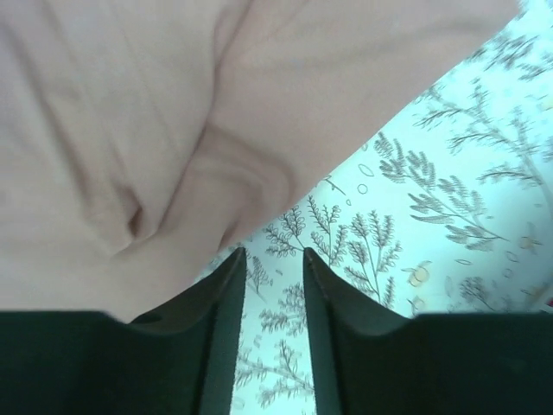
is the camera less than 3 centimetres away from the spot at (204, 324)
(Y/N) N.
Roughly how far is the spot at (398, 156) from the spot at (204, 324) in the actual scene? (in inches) Around 6.8 inches.
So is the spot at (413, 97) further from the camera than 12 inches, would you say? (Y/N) N.
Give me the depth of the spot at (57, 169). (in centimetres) Depth: 18.9 centimetres.
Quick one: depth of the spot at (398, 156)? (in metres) 0.206 metres or so.
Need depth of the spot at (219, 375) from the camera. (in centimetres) About 8.4 centimetres from the camera.
